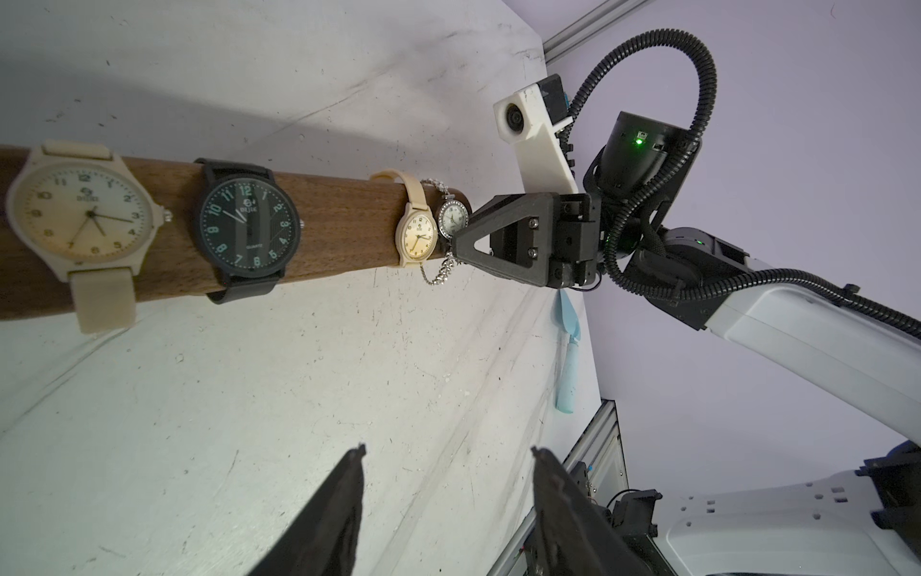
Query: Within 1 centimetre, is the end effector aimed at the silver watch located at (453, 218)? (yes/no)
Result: No
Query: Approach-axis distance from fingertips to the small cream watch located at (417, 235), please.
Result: Around 13.8 centimetres to go.
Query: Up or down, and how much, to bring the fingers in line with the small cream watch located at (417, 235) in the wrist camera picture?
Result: You need 2.0 centimetres up.
